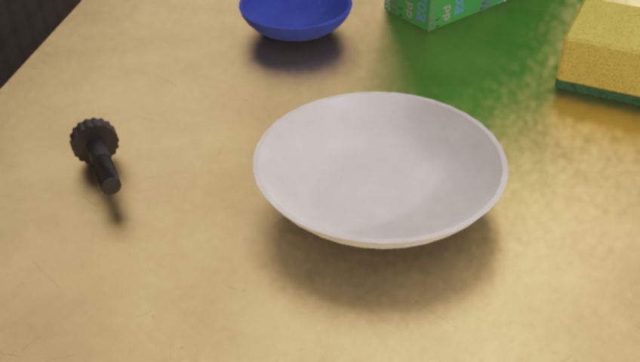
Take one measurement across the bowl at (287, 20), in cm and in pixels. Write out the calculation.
True size ≈ 7.6 cm
Edges: (245, 20), (344, 20)
Size in the image = 344 − 245 = 99 px
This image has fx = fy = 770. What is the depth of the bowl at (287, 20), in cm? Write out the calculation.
Distance from the camera = focal length × true size / size in the image = 770 × 7.6 / 99 = 59.1 cm
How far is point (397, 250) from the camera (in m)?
0.42
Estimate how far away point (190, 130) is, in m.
0.51
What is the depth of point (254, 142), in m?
0.50
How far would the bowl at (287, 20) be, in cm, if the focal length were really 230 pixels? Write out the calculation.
Distance from the camera = focal length × true size / size in the image = 230 × 7.6 / 99 = 17.7 cm
